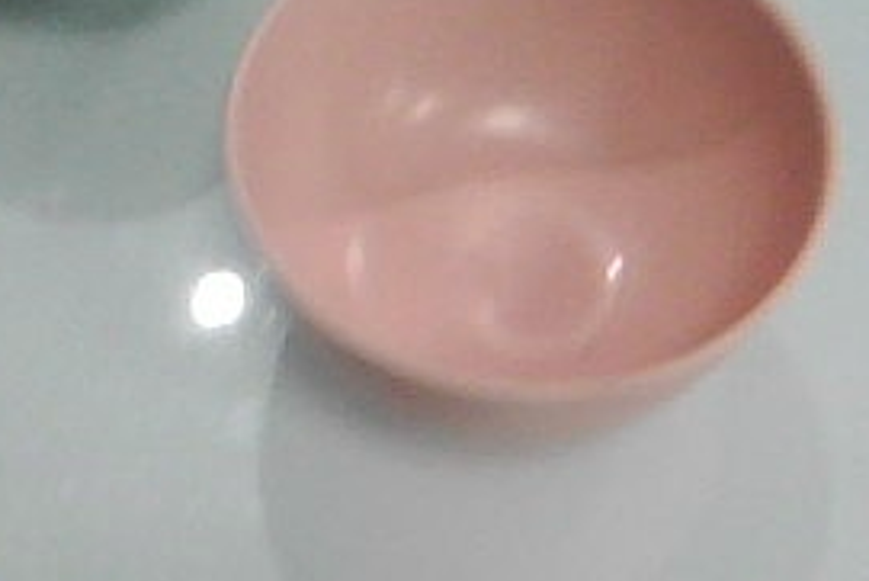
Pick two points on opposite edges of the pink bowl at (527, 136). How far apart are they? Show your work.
True span: about 13.4 cm
Opposite edges: (229, 150), (828, 150)
Span in the image = 828 - 229 = 599 px
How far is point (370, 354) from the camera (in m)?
0.320
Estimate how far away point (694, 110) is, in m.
0.389
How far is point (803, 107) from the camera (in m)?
0.365
